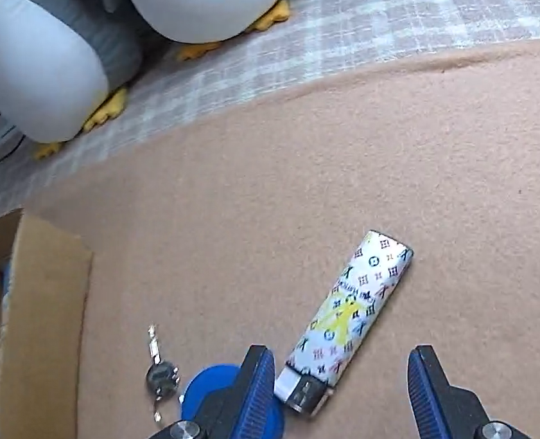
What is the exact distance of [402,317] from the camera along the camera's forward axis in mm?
153

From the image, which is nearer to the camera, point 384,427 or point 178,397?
point 384,427

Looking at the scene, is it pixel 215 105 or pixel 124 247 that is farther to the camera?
pixel 215 105

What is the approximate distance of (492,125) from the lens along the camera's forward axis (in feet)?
0.556

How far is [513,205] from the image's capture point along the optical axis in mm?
149

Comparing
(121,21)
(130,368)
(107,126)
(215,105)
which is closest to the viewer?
(130,368)

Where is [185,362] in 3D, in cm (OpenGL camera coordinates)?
(-4.6, -7.2, -19.4)

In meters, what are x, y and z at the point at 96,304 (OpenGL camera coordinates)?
(-0.119, -0.054, -0.246)

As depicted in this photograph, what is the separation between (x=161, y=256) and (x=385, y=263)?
13.6cm

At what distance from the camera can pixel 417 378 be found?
97 mm

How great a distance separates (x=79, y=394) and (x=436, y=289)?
22.7 cm

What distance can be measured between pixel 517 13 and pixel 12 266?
344mm

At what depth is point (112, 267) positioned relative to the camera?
25.2cm

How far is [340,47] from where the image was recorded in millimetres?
244

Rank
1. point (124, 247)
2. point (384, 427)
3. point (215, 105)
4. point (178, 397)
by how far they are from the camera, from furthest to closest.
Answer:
1. point (215, 105)
2. point (124, 247)
3. point (178, 397)
4. point (384, 427)

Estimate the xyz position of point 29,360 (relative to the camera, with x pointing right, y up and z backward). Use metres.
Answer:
(-0.145, -0.077, -0.193)

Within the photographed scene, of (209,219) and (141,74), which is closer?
(209,219)

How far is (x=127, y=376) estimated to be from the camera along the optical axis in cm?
20.9

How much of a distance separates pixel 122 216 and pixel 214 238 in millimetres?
90

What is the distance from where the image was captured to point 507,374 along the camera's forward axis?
0.123 meters

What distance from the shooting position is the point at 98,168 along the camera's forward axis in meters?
0.316

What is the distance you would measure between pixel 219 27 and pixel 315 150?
5.85 inches

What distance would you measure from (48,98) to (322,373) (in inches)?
12.81
